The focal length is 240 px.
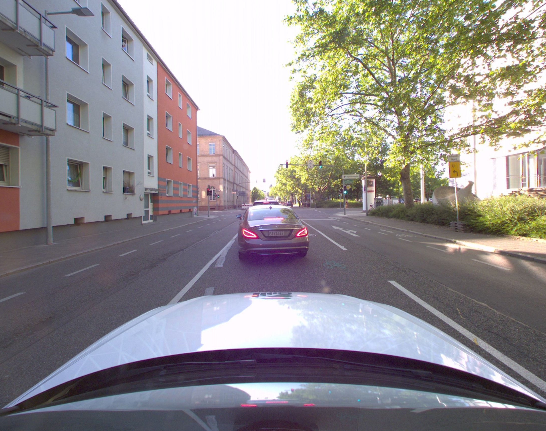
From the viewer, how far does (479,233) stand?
10.4 m

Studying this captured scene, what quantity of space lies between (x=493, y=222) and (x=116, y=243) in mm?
14838

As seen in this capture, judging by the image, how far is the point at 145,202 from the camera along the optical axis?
16.4 metres

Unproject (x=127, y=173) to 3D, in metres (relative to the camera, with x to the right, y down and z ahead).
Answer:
(-8.93, -2.56, 14.63)

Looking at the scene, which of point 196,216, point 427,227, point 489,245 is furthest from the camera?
point 196,216

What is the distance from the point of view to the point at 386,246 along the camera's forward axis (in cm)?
827

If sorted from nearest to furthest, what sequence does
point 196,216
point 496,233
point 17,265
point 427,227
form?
point 17,265 < point 496,233 < point 427,227 < point 196,216

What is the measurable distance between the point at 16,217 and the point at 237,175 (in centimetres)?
5526

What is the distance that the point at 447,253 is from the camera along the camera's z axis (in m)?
7.21

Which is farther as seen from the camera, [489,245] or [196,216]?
[196,216]

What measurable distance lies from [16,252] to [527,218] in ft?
56.4

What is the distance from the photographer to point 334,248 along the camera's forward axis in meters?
7.86

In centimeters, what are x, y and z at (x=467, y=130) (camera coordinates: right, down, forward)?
(1081, -472, 1355)

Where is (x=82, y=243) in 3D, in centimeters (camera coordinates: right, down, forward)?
(-749, 106, 947)

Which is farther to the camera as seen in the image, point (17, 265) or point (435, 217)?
point (435, 217)

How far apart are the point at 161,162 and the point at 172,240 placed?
35.1 ft

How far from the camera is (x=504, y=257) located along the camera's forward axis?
678cm

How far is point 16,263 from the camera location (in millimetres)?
6441

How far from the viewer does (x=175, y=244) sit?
9308 millimetres

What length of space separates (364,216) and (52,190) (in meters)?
21.3

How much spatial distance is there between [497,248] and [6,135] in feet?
51.9

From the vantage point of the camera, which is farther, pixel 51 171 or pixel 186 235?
pixel 186 235

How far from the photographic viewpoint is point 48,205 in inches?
350
